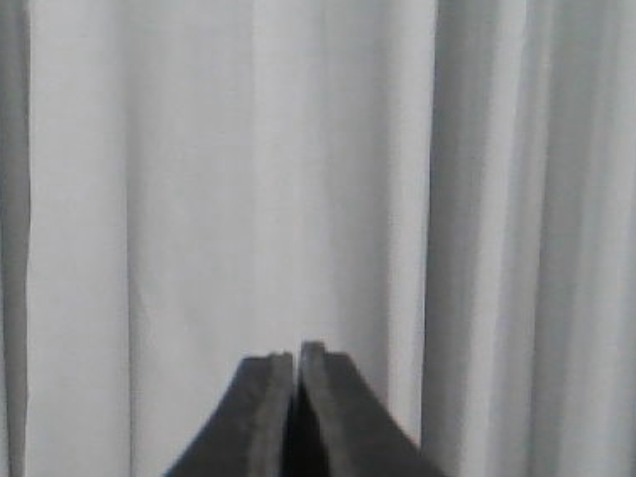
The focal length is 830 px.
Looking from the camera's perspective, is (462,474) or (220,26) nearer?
(220,26)

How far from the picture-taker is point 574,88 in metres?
0.704

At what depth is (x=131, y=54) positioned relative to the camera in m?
0.663

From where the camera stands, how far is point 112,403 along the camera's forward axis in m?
0.673

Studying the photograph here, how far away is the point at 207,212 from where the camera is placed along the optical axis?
684mm

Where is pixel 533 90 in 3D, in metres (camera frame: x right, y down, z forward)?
(0.178, -0.122, 0.689)

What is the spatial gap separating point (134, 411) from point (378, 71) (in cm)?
34.9

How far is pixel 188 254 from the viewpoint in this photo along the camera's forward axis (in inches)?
27.07

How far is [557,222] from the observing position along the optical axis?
0.718 meters

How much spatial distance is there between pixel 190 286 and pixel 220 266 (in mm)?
31

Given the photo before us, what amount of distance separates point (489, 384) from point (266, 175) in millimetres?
255

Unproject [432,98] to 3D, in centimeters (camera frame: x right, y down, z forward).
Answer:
(9.4, -11.5, 68.5)

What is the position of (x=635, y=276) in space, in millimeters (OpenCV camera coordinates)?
(262, 31, 699)

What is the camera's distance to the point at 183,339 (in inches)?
27.28

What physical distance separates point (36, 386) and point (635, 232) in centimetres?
50.1

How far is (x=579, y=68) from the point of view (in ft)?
2.304

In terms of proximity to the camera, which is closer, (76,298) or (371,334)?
(76,298)

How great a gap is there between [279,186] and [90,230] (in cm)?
15.5

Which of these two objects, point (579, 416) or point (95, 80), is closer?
point (95, 80)

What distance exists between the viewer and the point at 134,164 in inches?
26.66

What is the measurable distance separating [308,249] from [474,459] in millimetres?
229
